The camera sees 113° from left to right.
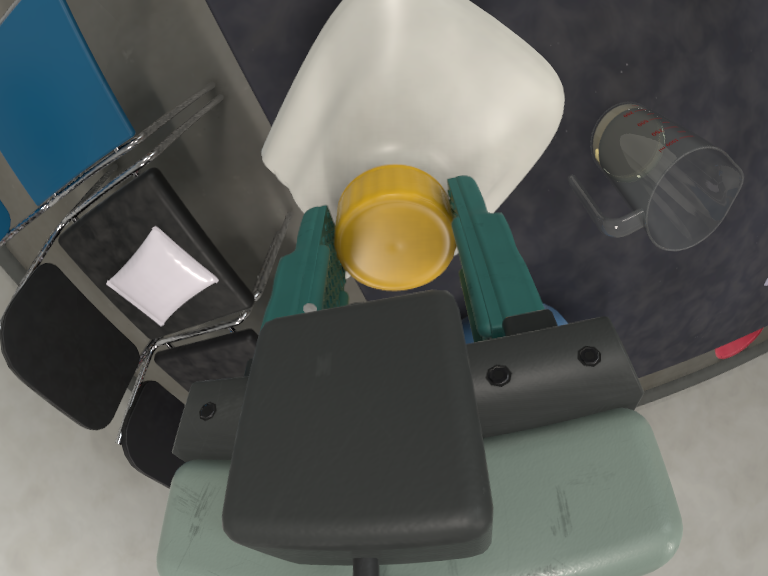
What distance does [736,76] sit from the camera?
0.304 meters

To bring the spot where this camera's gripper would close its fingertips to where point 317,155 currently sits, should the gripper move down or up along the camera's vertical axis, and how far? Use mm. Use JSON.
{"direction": "up", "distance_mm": 30}

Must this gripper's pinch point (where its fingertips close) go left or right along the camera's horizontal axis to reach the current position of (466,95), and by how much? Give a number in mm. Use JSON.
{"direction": "right", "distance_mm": 30}

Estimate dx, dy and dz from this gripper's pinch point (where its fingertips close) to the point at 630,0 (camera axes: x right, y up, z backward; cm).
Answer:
(25.5, 27.5, -11.7)

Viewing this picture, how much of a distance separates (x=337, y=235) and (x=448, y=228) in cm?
4.0

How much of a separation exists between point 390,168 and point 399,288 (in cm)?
4.8

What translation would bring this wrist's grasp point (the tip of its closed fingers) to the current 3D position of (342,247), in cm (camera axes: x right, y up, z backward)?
(-1.9, -1.3, 1.2)

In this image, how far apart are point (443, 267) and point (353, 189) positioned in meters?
0.046

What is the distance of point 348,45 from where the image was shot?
138mm

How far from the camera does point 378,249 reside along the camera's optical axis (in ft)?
0.476

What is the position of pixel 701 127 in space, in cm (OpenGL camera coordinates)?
(41.7, 21.1, -36.3)

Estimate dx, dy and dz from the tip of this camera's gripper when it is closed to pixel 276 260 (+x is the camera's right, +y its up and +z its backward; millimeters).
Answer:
(-420, 79, -1316)

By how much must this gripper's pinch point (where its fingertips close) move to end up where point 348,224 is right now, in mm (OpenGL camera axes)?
(-17, -5, 19)

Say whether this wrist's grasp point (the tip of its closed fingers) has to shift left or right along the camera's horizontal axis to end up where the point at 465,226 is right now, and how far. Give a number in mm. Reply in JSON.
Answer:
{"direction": "right", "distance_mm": 21}

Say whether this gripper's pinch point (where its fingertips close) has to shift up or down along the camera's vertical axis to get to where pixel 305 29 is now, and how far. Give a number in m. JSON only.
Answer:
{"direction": "up", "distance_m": 0.222}

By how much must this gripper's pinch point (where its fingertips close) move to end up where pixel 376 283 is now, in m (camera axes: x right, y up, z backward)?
(-0.007, -0.026, -0.001)

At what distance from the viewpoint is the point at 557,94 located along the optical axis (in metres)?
0.156

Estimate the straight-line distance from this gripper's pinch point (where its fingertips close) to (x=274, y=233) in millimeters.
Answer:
1305

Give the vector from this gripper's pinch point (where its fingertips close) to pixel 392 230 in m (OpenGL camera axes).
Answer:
(-0.001, -0.007, 0.016)

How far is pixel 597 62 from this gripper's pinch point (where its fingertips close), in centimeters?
35.7
